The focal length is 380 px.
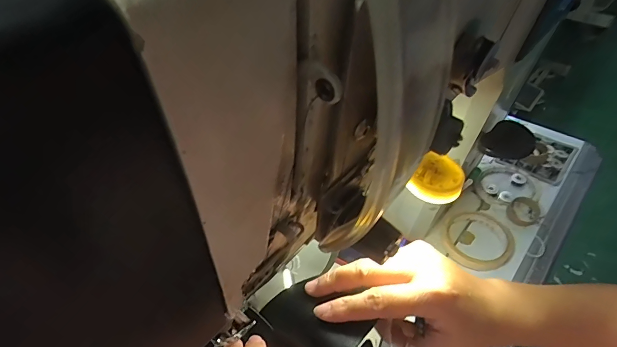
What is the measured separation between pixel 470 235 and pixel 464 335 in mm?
310

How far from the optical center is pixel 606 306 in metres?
0.313

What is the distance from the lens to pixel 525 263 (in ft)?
1.621

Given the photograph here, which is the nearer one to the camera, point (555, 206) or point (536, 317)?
point (536, 317)

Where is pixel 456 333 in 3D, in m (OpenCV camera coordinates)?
(0.095, 0.102, 0.241)

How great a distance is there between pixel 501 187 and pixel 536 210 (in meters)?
0.063

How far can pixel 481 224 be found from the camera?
1.724ft

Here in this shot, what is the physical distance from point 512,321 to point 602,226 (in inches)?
59.01

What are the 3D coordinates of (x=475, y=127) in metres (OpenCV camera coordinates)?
(0.155, -0.043, 0.350)

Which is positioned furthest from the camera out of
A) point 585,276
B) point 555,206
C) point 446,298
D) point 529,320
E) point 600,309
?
point 585,276

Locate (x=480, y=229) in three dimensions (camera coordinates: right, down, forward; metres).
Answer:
(0.240, 0.078, 0.525)

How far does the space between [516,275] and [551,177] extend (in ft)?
0.614

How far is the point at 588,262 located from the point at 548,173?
2.952 ft

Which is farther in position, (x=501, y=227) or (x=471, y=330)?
(x=501, y=227)

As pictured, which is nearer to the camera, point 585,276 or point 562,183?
point 562,183

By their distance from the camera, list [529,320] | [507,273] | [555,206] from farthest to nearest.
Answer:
[555,206] > [507,273] > [529,320]

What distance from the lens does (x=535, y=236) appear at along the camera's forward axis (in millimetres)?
509

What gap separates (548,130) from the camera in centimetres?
63.2

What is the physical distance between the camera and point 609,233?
54.12 inches

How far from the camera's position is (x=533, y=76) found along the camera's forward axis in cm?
177.6

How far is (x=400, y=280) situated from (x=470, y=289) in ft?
0.154

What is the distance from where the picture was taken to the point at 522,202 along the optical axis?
535mm

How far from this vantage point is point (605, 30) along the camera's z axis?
5.639ft
